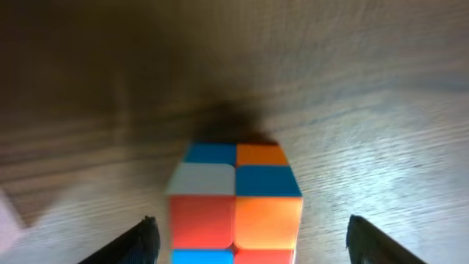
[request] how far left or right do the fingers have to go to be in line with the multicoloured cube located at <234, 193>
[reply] left by 4 mm
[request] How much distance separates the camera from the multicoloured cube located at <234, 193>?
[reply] 91 mm
